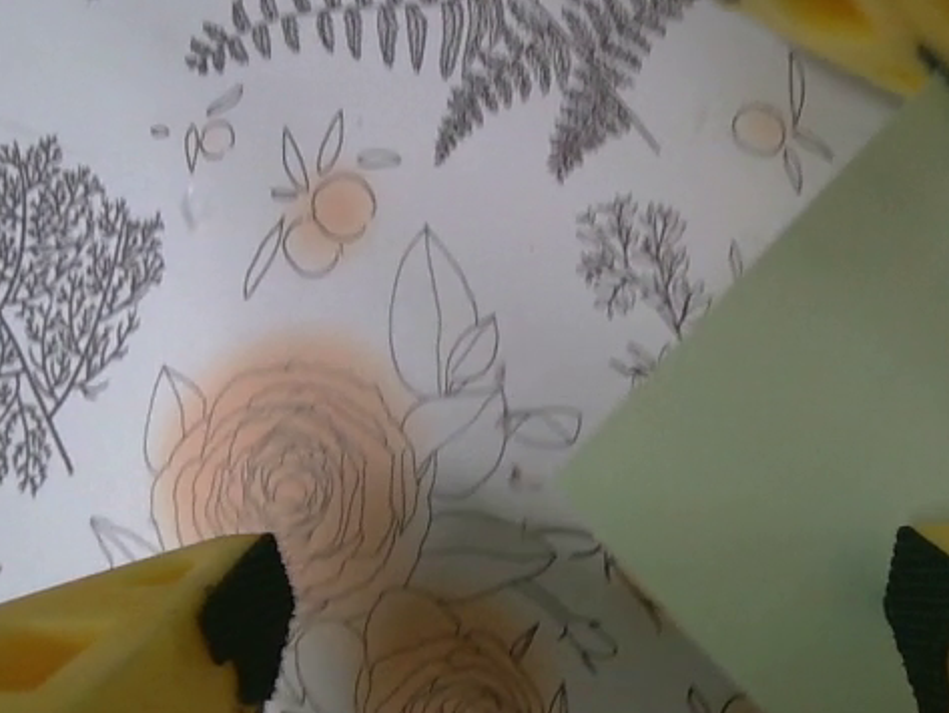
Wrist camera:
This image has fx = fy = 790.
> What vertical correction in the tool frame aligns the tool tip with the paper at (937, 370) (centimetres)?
up: 1 cm
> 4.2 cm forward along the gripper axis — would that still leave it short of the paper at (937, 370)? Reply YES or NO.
NO
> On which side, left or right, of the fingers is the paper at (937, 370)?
right
